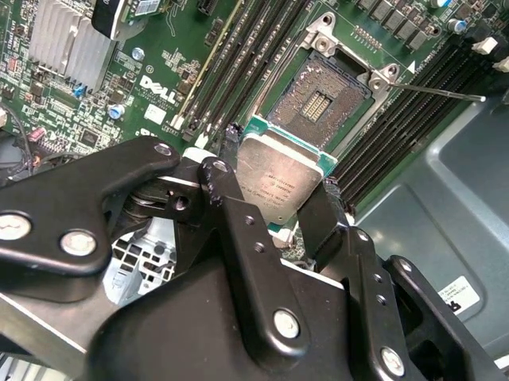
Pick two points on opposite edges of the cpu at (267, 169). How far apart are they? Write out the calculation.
Real span ≈ 4.1 cm
Endpoints: (238, 152), (309, 195)
Apparent span = √((309 - 238)² + (195 - 152)²) = 83 px
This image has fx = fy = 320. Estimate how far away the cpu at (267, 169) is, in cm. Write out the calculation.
Depth = focal length × real span / apparent span = 320 × 4.1 / 83 = 15.8 cm
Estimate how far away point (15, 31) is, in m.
0.200
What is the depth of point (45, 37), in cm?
19.2
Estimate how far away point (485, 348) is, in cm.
14.6
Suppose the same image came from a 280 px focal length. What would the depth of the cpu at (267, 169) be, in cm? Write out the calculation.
Depth = focal length × real span / apparent span = 280 × 4.1 / 83 = 13.8 cm
